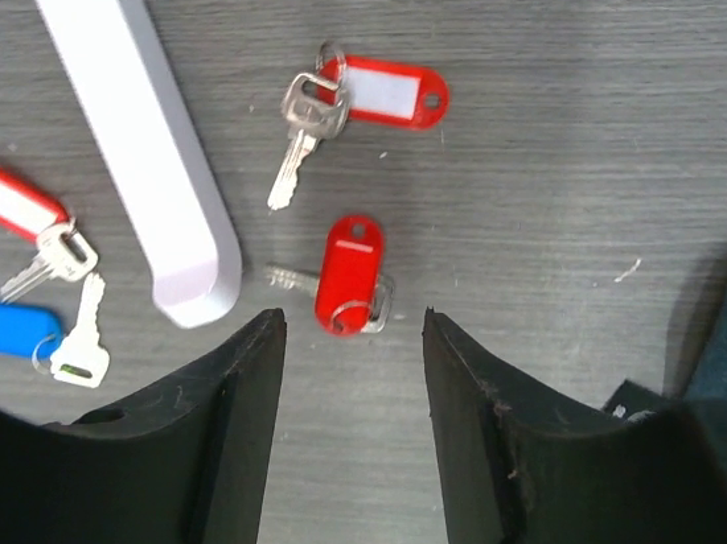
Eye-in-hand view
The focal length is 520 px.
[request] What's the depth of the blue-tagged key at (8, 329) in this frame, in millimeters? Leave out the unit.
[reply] 226
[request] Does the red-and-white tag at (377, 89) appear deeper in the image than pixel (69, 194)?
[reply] no
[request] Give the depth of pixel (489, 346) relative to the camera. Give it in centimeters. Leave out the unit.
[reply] 20.7
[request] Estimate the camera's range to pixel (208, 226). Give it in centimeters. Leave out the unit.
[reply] 18.8
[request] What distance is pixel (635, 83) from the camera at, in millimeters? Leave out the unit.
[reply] 177
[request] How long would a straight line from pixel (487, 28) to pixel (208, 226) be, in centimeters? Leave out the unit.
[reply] 12.1
